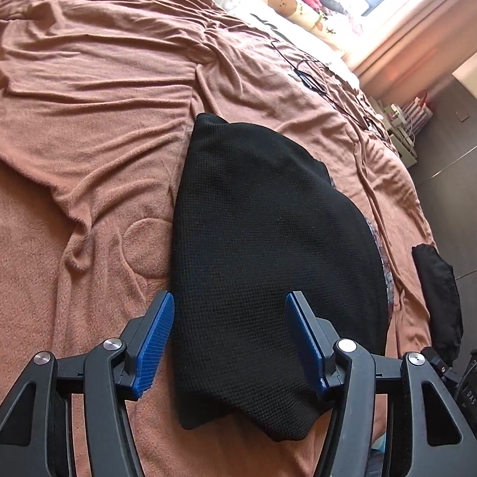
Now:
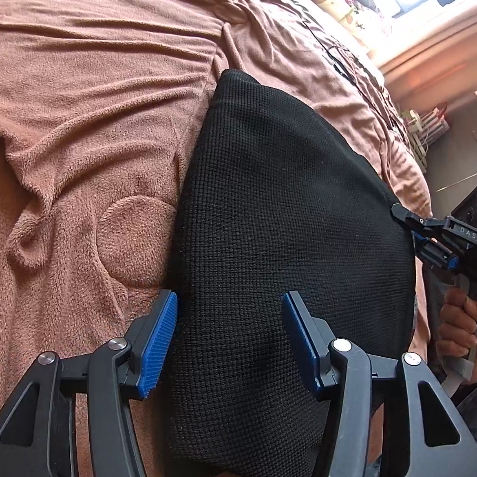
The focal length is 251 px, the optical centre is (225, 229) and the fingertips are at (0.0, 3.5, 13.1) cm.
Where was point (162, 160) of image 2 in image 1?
[160, 192]
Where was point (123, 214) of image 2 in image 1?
[138, 231]
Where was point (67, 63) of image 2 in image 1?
[79, 125]
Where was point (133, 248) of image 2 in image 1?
[147, 252]
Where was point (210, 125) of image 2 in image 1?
[191, 163]
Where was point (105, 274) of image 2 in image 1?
[130, 271]
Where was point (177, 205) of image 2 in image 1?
[173, 223]
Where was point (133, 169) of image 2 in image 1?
[141, 200]
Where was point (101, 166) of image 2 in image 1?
[119, 201]
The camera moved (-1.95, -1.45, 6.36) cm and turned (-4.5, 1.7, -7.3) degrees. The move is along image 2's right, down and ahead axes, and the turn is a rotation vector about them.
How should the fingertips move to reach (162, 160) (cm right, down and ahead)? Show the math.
Same point in image 1: (160, 192)
Lens distortion: small
With the camera's turn undone = (160, 192) rotated by (4.5, -1.7, 7.3) degrees = (158, 163)
Shift in x = 158 − 162 = -4 px, too small to triangulate
Depth by eye ≈ 15.2 cm
Right of the camera ≈ -4.0 cm
Down from the camera ≈ -4.4 cm
Offset = (right, down, depth) − fingertips = (-4.0, -4.4, 15.2) − (0.0, 3.5, 13.1) = (-4.0, -7.9, 2.1) cm
If I closed now, would that point be between the fingertips? no
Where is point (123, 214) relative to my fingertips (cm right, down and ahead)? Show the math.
Same point in image 1: (138, 231)
Lens distortion: too large to triangulate
Depth by eye ≈ 12.7 cm
Right of the camera ≈ -5.5 cm
Down from the camera ≈ -0.8 cm
Offset = (right, down, depth) − fingertips = (-5.5, -0.8, 12.7) − (0.0, 3.5, 13.1) = (-5.5, -4.3, -0.4) cm
If I closed now, would that point be between the fingertips? no
